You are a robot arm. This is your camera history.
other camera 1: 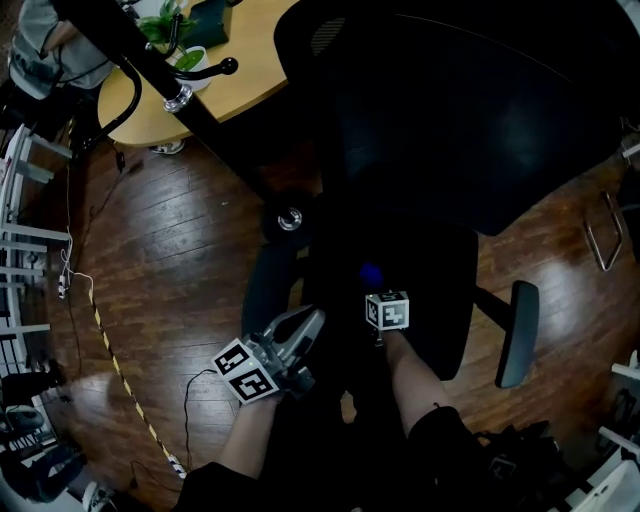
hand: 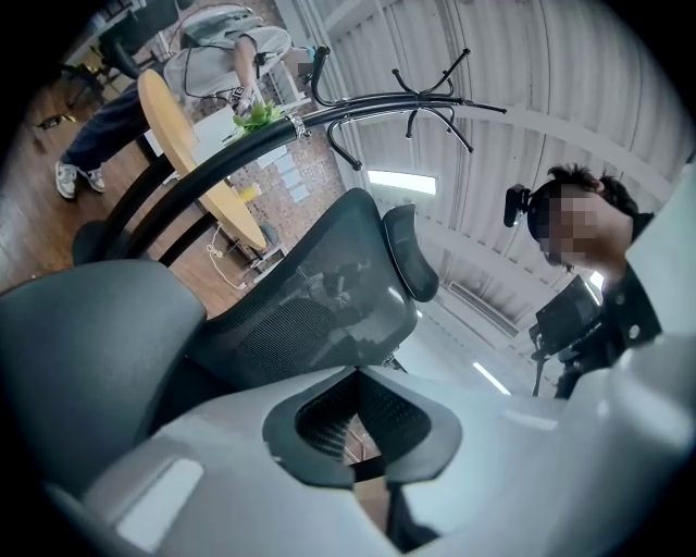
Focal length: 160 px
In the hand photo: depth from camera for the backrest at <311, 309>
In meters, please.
0.33 m
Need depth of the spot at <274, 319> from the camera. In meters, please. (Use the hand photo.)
0.29 m
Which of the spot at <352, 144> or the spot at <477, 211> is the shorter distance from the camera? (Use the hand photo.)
the spot at <477, 211>
